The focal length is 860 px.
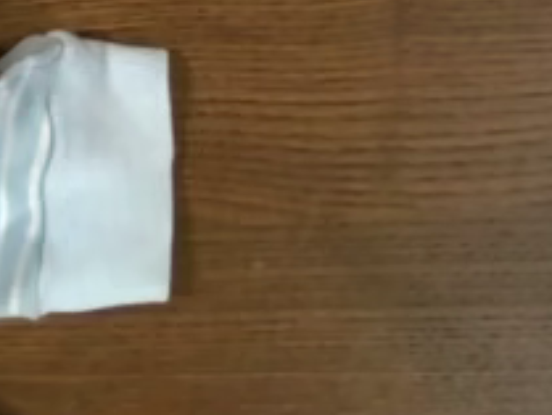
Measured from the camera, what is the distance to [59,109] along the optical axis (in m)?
0.22

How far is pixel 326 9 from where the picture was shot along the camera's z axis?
0.747 feet

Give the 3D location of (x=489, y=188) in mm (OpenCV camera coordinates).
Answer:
(53, -5, 243)

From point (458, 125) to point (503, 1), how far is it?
32 millimetres

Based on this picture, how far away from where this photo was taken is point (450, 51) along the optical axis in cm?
23.4

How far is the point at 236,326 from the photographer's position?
0.24 m

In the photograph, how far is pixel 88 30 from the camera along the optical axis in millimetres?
221

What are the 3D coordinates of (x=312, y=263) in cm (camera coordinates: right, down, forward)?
(0.9, 1.5, 24.1)

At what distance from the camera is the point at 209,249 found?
0.24 meters

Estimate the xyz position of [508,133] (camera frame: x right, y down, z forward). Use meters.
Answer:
(0.057, -0.019, 0.241)

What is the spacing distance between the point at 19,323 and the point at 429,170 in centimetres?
11.8

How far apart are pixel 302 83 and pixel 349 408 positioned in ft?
0.30

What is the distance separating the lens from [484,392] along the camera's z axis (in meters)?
0.26

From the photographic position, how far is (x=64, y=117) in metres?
0.22

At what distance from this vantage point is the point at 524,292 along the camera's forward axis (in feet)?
0.82

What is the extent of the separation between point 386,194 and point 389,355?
45mm

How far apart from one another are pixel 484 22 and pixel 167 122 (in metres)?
0.08
